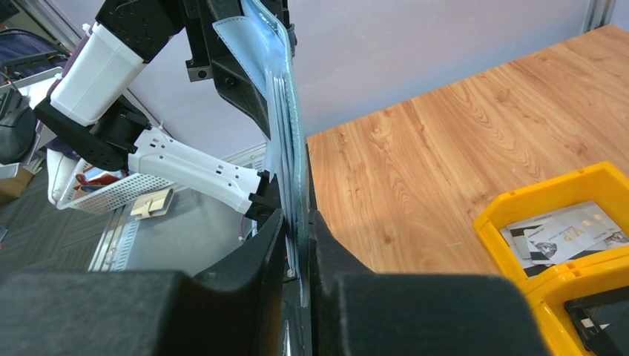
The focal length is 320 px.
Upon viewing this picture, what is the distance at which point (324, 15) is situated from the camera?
64.0 centimetres

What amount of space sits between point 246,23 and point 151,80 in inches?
25.02

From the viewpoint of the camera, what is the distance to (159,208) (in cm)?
80.2

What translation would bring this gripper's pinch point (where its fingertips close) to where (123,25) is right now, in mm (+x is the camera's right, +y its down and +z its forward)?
(-167, -158, 142)

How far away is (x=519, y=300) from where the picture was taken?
0.03 meters

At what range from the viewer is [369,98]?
0.78 metres

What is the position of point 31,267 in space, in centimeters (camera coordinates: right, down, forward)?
(-209.6, 68.3, 236.6)

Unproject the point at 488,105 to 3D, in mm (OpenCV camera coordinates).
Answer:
(366, -146, 656)

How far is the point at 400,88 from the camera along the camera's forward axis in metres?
0.77

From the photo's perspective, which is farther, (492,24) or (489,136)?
(492,24)

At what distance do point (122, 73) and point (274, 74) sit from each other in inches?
11.36

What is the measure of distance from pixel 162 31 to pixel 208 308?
313 mm

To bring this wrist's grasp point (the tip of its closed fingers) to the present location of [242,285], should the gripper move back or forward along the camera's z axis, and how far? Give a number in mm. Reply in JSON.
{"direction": "back", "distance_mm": 87}

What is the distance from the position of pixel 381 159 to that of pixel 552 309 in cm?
37.5

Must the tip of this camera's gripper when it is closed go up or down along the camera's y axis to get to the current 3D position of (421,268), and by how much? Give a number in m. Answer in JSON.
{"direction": "down", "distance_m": 0.124}

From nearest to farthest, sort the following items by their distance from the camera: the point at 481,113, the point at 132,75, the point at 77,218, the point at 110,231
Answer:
the point at 132,75 < the point at 481,113 < the point at 110,231 < the point at 77,218

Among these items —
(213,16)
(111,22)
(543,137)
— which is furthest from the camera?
(543,137)

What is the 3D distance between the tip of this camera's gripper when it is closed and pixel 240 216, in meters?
0.59

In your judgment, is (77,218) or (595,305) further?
(77,218)

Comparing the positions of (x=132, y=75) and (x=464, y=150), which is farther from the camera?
(x=464, y=150)

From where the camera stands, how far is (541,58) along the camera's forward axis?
0.68m

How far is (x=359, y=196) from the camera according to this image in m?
0.63

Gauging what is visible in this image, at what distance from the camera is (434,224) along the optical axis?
20.95 inches

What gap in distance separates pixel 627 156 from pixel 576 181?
0.15m

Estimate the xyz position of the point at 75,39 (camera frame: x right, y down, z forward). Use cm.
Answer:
(-45.3, -26.2, 60.5)

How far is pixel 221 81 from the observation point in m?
0.23

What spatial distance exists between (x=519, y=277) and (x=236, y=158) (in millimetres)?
677
